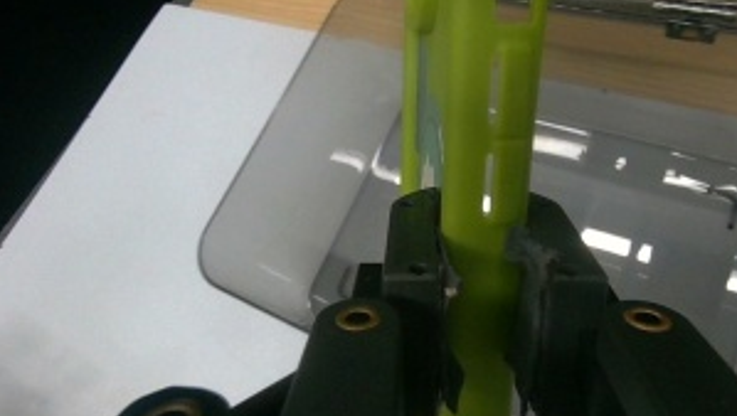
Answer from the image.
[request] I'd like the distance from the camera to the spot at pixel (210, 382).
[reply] 0.330 metres
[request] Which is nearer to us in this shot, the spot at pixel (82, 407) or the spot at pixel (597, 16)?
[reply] the spot at pixel (597, 16)
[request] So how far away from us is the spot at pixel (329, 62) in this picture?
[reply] 0.278 metres
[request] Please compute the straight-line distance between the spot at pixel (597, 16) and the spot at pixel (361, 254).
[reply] 0.182 metres
